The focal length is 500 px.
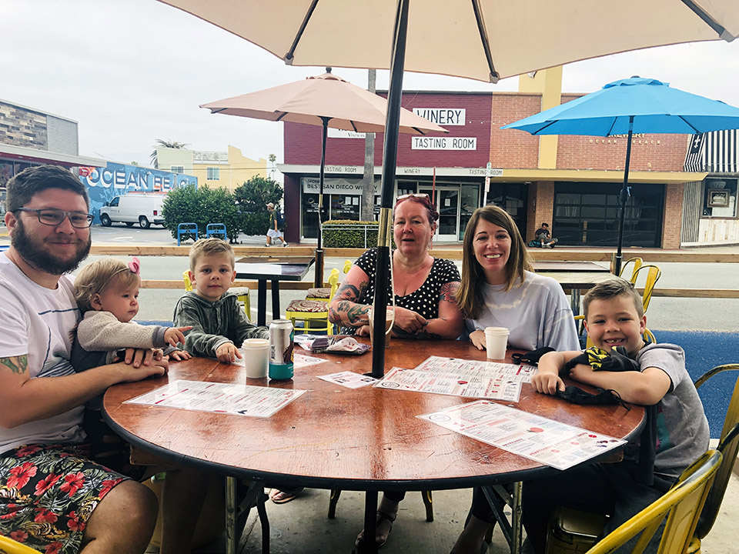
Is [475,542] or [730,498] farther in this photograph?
[730,498]

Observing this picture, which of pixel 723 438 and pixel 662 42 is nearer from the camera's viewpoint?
pixel 723 438

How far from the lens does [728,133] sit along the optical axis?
65.5 ft

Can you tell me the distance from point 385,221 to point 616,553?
1.28 metres

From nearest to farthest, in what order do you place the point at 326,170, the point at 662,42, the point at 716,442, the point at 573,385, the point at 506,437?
the point at 506,437
the point at 573,385
the point at 662,42
the point at 716,442
the point at 326,170

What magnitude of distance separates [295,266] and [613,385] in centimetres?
427

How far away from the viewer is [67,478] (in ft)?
4.89

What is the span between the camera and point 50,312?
5.85 ft

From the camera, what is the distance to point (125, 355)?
6.00 feet

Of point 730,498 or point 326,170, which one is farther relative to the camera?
point 326,170

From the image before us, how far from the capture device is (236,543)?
4.64 ft

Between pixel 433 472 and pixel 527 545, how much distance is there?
4.29 ft

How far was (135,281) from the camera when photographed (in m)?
2.01

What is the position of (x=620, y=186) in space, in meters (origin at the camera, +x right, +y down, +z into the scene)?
(10.82, -3.89, 21.47)

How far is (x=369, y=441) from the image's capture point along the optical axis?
4.29 feet

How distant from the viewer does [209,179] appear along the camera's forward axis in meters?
61.0

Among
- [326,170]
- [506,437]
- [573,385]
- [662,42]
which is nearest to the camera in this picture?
[506,437]

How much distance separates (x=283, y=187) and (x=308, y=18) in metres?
20.1

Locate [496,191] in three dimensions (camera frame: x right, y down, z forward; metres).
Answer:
(5.77, -3.89, 22.59)

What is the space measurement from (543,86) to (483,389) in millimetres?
21990

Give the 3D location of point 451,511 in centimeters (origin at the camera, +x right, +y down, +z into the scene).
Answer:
(43, 123, 261)

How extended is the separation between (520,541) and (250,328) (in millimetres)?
1612

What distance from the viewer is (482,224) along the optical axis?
259cm
